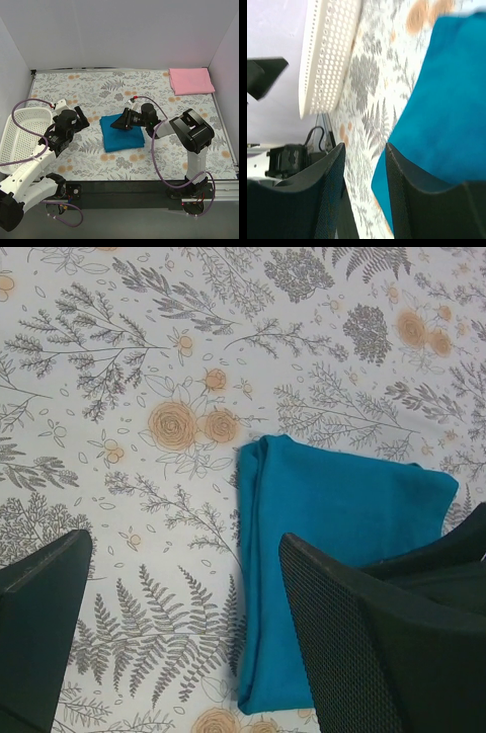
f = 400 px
**What advance is still needed to bring the fingertips level with the bare cloth located at (183, 540)? I need it in cm. Return JSON.**
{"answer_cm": 8.5}

**Follow the gripper's pointing line: does it get within 5 cm of the bare cloth located at (183, 540)? Return JSON.**
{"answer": false}

